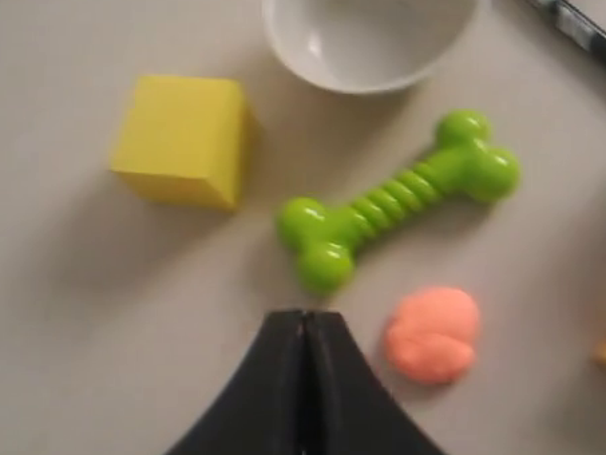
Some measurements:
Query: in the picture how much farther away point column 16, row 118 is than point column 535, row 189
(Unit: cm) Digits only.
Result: 8.0
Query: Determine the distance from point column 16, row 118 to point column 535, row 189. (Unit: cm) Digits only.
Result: 34.0
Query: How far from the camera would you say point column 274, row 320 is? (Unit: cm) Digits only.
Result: 11.2
